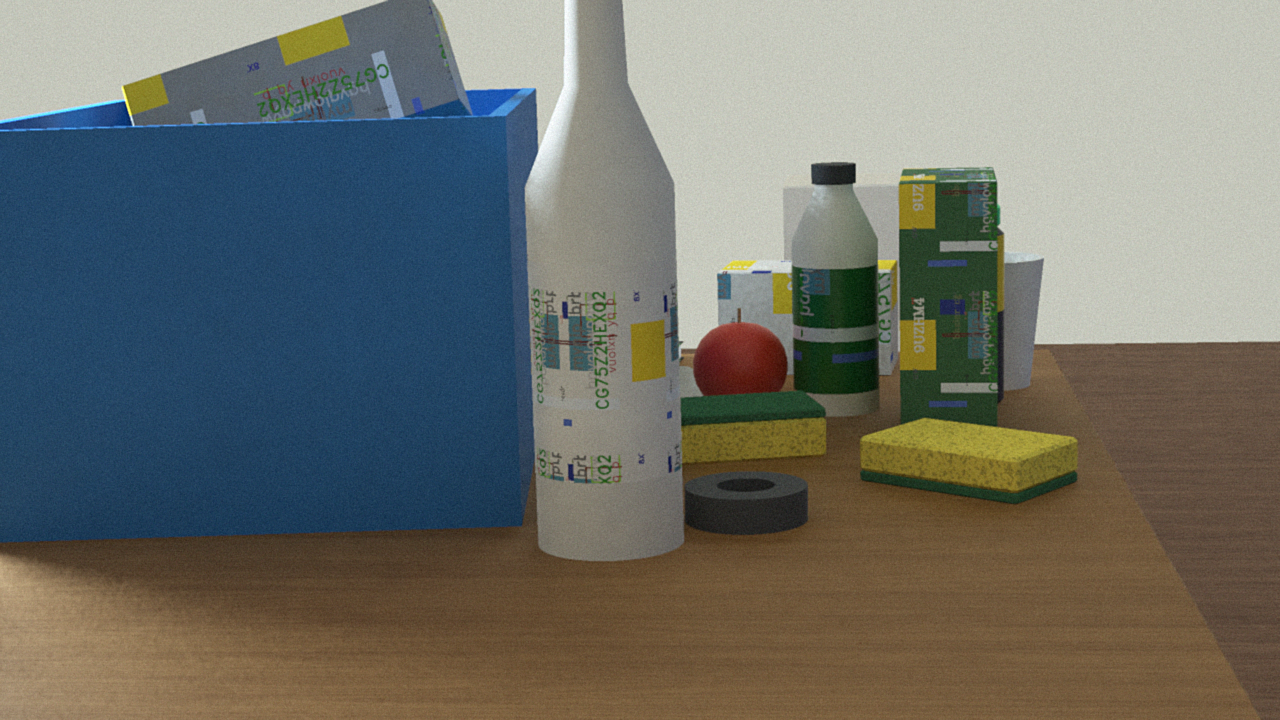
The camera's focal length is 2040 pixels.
Estimate the distance from the camera to the point at (516, 433). (in m) Round it.
Answer:
1.1 m.
Give me the depth of the box @ (948, 295). (in m) Round it.
Answer:
1.2 m.
depth from camera for the bottle @ (836, 297)
(in m) Round it.
Answer:
1.4 m.
